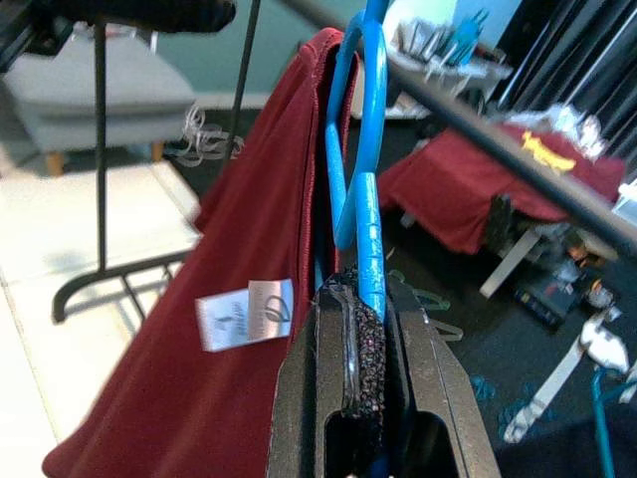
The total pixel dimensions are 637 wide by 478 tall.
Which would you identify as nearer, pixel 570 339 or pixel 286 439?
pixel 286 439

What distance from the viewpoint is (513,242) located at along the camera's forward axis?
57.55 inches

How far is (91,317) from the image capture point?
3.296 ft

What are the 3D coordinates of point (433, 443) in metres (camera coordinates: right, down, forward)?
(0.019, 0.034, 0.065)

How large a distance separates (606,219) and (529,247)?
4.218 feet

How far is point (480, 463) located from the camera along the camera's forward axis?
0.066m

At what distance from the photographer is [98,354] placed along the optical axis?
0.945 metres

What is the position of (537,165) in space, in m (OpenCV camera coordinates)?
(0.139, -0.043, 0.256)

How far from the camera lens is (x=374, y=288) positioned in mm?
82

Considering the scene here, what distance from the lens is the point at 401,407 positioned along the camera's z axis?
0.222 feet

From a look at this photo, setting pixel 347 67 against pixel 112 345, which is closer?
pixel 347 67

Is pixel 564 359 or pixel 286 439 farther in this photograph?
pixel 564 359

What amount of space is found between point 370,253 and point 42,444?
38.48 inches

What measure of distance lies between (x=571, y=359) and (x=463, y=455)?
5.389ft

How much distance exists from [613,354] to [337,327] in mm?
1831

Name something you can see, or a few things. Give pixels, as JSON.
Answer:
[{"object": "hanger", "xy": [363, 150]}]

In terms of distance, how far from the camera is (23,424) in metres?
0.805

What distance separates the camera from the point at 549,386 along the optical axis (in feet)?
4.201
